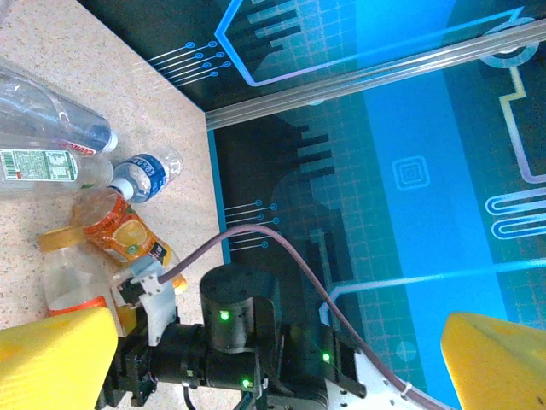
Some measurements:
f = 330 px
- Moving the white label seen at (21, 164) toward the blue-labelled bottle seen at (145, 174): is that a move to the left or to the right in this view?
- Right
- From where the camera sits, is the blue-labelled bottle farther or closer than the white label?
- Farther
